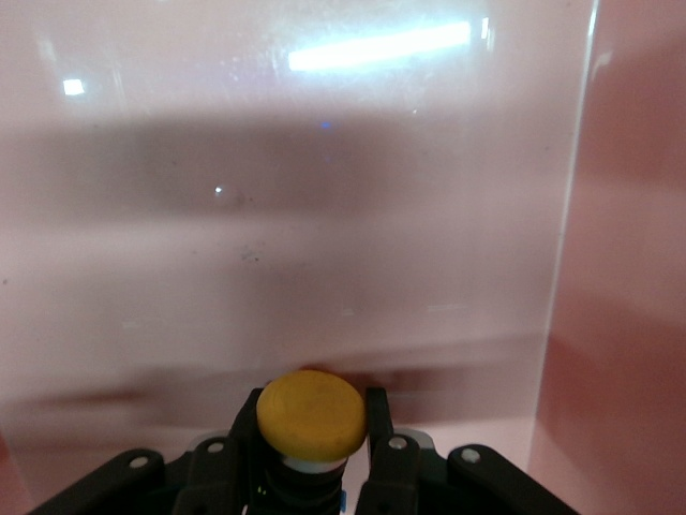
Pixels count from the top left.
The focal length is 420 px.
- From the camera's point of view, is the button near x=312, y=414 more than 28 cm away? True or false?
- False.
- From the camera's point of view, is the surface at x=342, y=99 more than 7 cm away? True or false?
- True.
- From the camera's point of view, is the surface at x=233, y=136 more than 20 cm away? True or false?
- False.
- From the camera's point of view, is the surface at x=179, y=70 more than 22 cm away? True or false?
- False.
